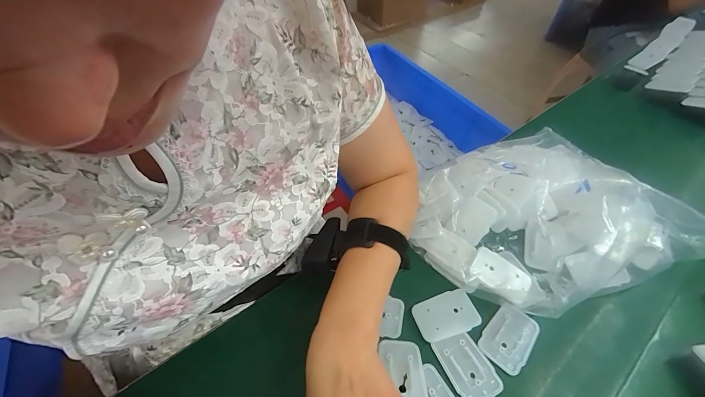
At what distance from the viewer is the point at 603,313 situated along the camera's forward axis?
1.150 feet

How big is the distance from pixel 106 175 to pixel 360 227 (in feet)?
0.69

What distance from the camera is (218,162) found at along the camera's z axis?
0.20m

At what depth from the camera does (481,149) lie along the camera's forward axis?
47.8 centimetres

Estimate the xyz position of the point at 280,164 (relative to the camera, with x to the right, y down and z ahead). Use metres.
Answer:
(-0.055, -0.026, 0.236)

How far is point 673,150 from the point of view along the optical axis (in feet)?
1.81

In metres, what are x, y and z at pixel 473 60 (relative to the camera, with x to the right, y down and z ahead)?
(0.738, -0.844, 1.908)

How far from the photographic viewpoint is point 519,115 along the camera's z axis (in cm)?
168.3

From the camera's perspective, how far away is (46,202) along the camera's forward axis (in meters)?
0.16

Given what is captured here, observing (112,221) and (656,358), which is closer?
(112,221)

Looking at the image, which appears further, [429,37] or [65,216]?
[429,37]

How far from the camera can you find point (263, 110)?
0.690 feet

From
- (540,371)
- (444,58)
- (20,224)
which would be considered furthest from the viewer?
(444,58)

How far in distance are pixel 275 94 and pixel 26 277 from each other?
0.18 metres

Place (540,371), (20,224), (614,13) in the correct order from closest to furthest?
1. (20,224)
2. (540,371)
3. (614,13)

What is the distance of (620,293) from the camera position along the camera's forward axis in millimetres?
365

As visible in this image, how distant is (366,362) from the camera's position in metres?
0.25

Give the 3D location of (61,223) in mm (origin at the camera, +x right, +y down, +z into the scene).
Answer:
(-153, 13, 164)

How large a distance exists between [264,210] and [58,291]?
0.13 metres

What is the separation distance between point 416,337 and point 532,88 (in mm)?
1845

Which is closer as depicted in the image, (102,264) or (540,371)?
(102,264)

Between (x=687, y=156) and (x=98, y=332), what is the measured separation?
826mm

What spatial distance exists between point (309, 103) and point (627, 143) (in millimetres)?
684
